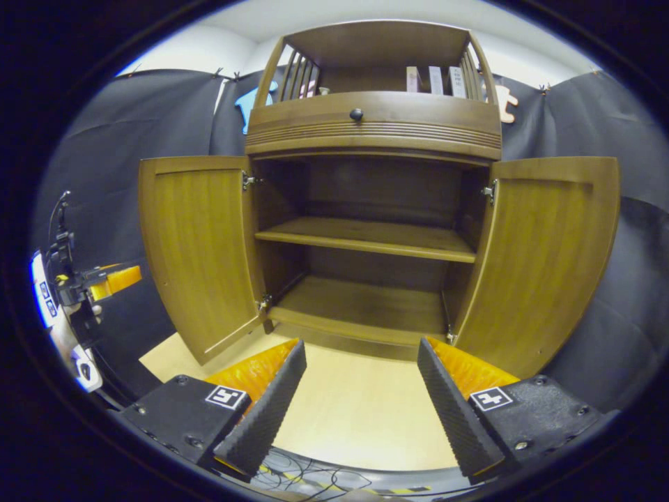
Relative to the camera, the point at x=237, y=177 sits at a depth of 446 millimeters.
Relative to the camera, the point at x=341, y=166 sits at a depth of 718 millimeters.
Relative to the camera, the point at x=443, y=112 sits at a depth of 300 millimeters.
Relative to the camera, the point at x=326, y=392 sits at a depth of 440 millimeters.
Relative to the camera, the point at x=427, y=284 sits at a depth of 741 millimeters.
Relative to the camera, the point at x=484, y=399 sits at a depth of 53 millimeters.
